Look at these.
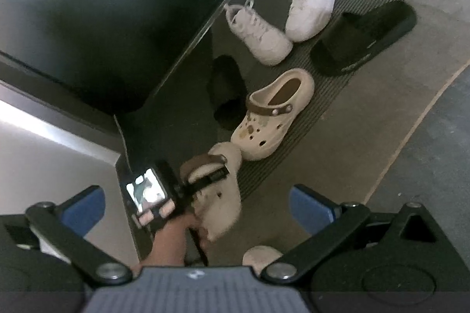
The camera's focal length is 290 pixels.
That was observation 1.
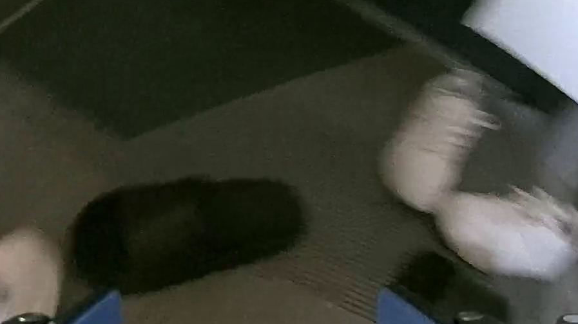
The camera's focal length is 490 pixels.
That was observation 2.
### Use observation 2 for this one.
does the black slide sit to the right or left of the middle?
Left

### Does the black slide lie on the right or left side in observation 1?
Right

